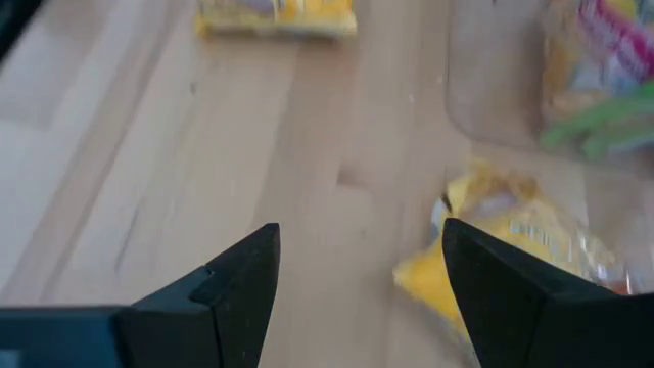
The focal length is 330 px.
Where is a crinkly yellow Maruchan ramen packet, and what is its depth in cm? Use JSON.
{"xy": [305, 16], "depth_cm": 23.1}
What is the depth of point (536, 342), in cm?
6.7
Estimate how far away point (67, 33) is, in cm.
22.9
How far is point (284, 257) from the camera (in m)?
0.19
